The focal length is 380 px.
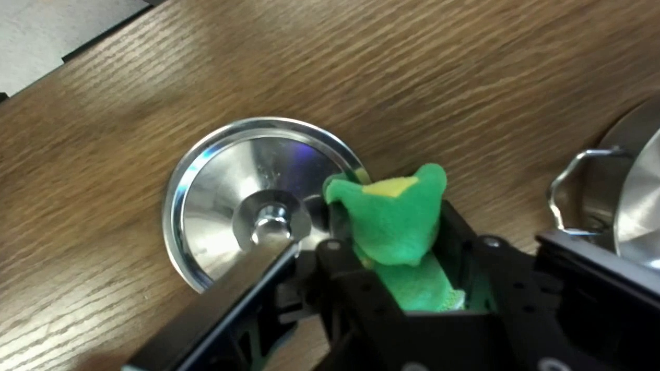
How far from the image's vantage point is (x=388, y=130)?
0.18 metres

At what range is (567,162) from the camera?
18.8cm

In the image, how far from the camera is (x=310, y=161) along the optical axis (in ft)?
0.58

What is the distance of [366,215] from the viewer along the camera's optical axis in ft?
0.49

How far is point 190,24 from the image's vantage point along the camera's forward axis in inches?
6.27

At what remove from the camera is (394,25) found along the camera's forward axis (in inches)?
6.47

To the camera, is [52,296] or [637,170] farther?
[52,296]

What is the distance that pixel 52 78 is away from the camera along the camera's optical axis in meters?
0.16

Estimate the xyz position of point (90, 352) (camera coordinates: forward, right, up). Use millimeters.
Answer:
(203, -127, -89)

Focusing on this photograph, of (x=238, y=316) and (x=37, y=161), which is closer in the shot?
(x=238, y=316)

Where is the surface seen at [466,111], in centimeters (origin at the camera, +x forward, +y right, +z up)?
(17.8, 6.3, 3.4)

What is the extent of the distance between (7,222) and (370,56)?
0.602ft

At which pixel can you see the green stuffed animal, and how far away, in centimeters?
(393,226), 14.5 centimeters

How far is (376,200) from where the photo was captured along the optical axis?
148 mm

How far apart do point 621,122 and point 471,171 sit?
71 millimetres

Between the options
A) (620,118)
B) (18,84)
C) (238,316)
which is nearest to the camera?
(238,316)

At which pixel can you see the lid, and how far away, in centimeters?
(256, 181), 17.9 centimeters

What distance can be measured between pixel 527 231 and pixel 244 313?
0.16 m

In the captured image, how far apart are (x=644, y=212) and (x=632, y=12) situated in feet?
0.29
